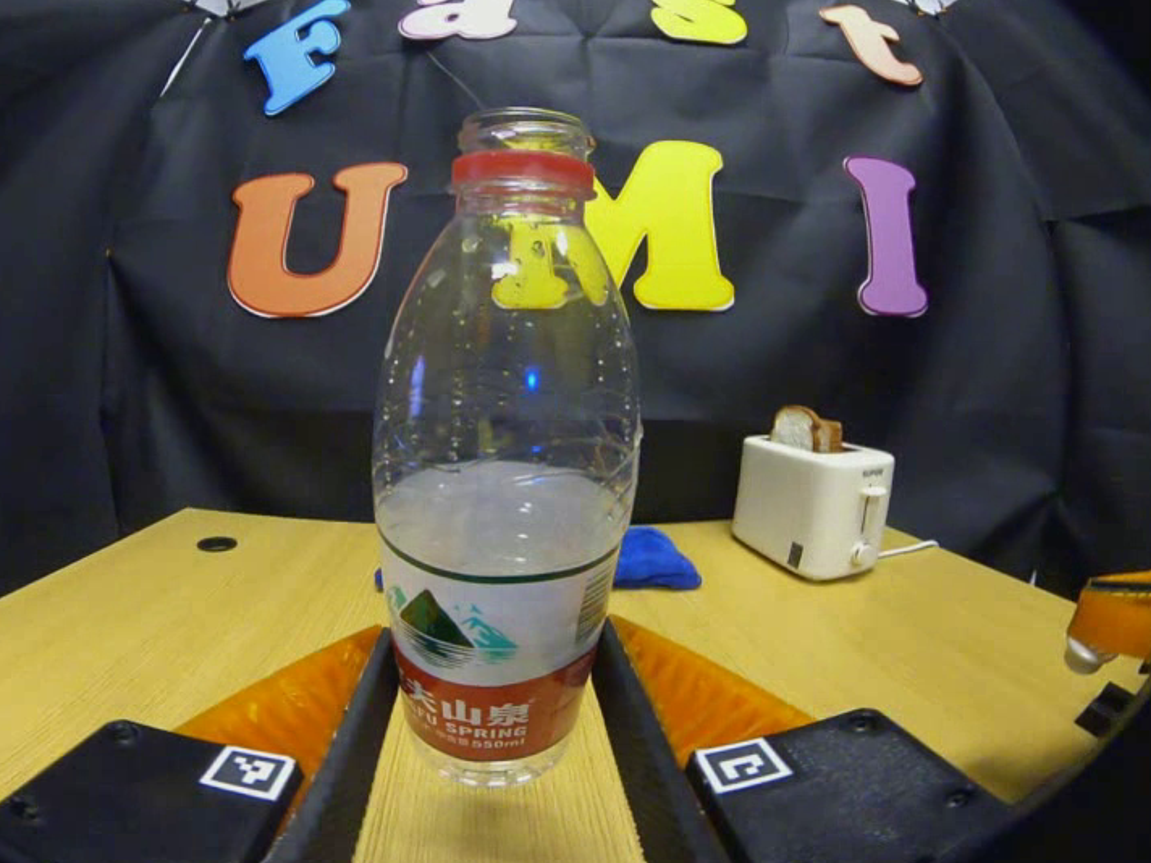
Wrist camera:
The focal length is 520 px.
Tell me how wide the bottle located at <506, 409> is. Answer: 0.055 m
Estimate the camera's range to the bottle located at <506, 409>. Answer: 0.094 m
